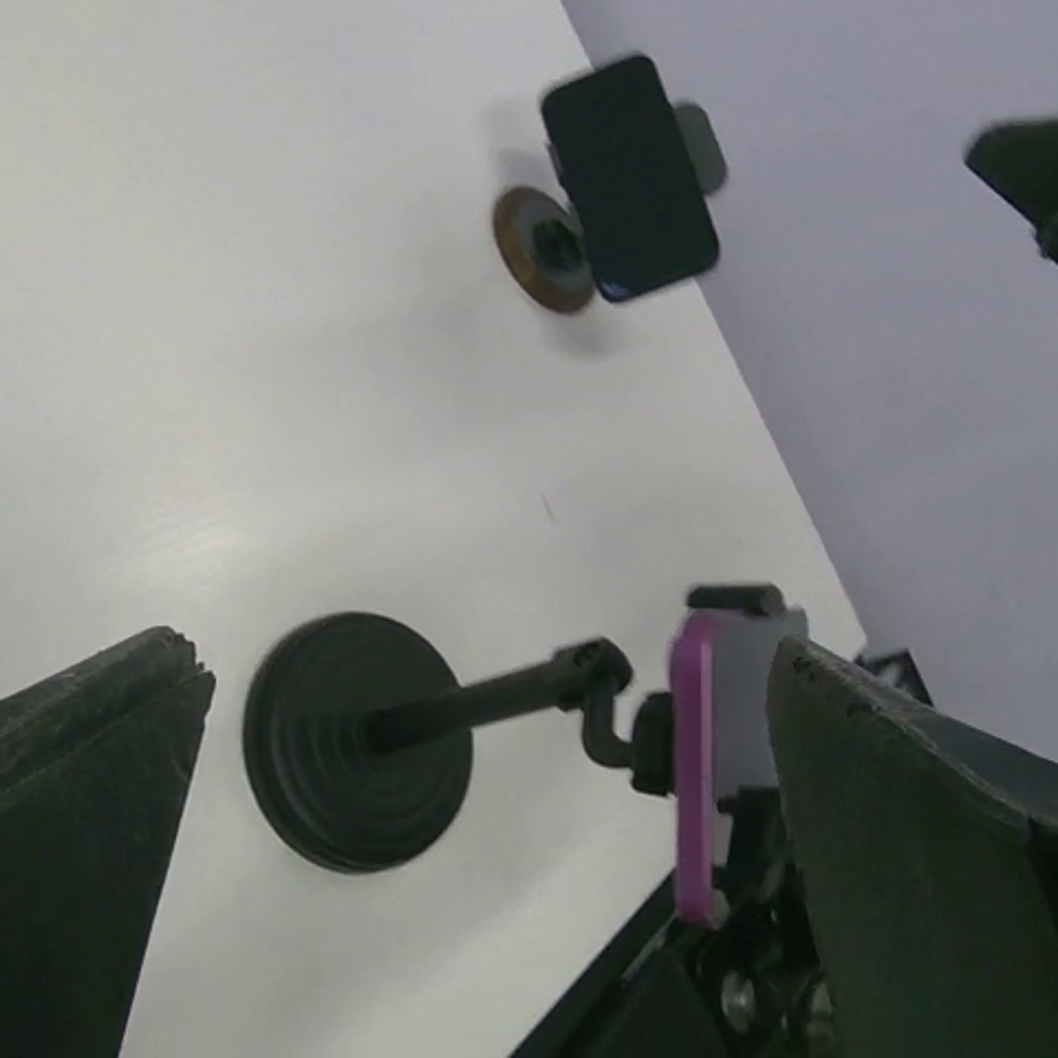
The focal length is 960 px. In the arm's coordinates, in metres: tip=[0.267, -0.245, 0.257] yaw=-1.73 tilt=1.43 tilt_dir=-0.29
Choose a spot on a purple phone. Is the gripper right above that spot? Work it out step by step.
Purple phone: pixel (721, 651)
Spot straight below the gripper: (1, 848)
Error right in the picture ~ 0.084 m
Error up in the picture ~ 0.026 m
Picture right, in the arm's axes = (cos(yaw), sin(yaw)) = (cos(-1.73), sin(-1.73)) = (-0.159, -0.987)
Picture up, in the arm's axes = (-sin(yaw), cos(yaw)) = (0.987, -0.159)
Move = error right * picture right + error up * picture up = 0.084 * (-0.159, -0.987) + 0.026 * (0.987, -0.159) = (0.012, -0.087) m
New position = tip + move = (0.267, -0.245) + (0.012, -0.087) = (0.279, -0.332) m
Distance to move = sqrt(0.012**2 + (-0.087)**2) = 0.088 m
Lined up (within 0.02 m)? 0.088 >= 0.02, so no
